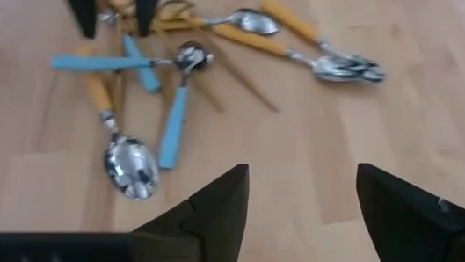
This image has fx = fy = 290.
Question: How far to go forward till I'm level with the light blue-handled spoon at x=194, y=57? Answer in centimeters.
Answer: The light blue-handled spoon at x=194, y=57 lies ahead of the gripper tips, along the gripper axis, by 23.3 cm.

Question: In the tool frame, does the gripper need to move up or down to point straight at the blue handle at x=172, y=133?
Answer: In the gripper frame, pointing straight at the blue handle at x=172, y=133 requires the gripper to move down.

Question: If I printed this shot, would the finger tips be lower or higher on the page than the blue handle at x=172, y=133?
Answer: In the shot, the finger tips appear lower than the blue handle at x=172, y=133.

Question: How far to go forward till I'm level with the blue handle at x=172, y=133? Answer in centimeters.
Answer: The blue handle at x=172, y=133 lies ahead of the gripper tips, along the gripper axis, by 16.1 cm.

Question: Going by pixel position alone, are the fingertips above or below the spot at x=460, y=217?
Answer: The fingertips appear above the spot at x=460, y=217 in the picture.

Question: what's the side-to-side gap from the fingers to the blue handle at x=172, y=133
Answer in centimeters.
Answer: Seen from the wrist camera, the blue handle at x=172, y=133 is offset from the fingertips by 11.2 cm left.

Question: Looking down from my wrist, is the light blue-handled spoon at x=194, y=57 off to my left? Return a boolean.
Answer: True

